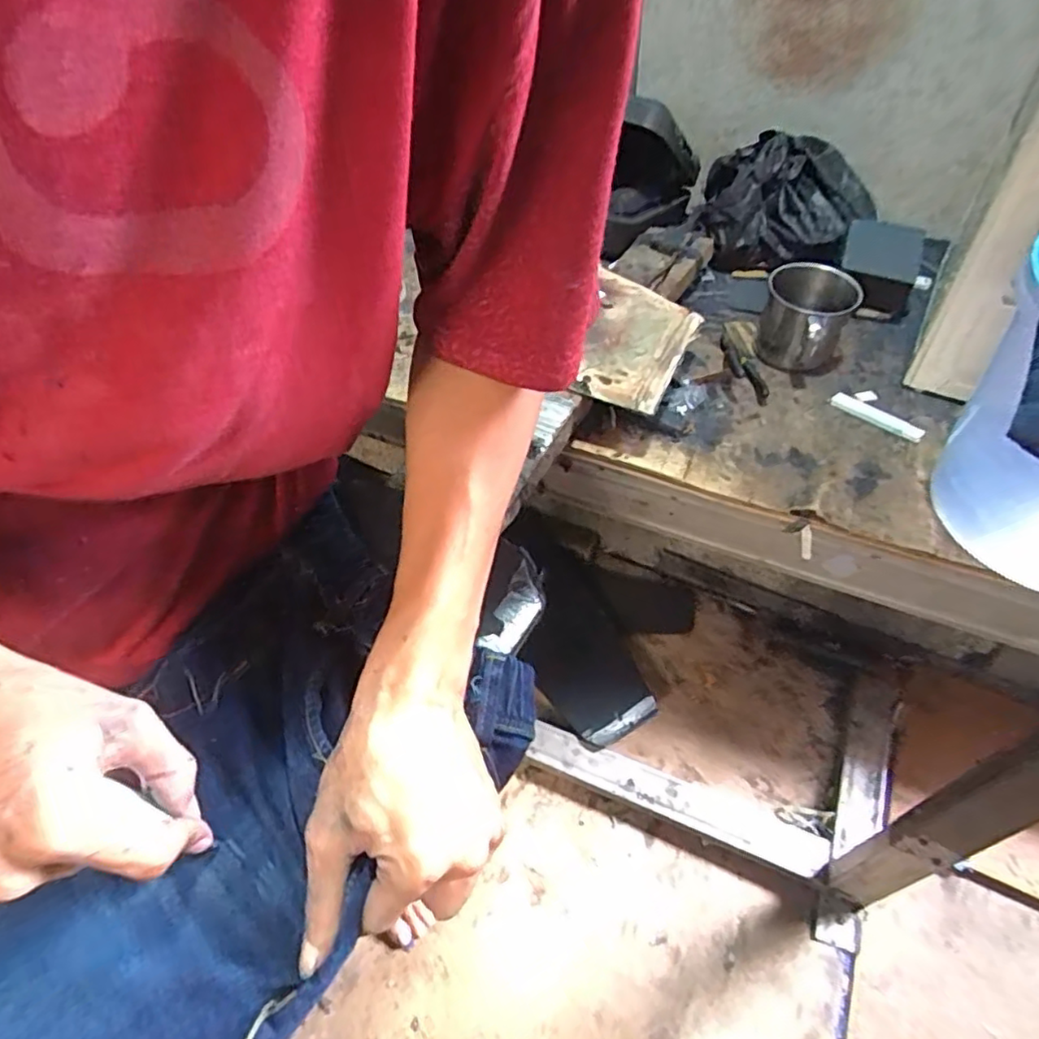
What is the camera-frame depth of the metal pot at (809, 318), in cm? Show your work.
Edges: (809, 262), (809, 374)
Actual span across the line of sight ~ 10.5 cm
Apparent span = 374 - 262 = 112 px
Focal length ~ 650 px
Distance = focal length * actual span / apparent span = 650 * 10.5 / 112 = 60.9 cm
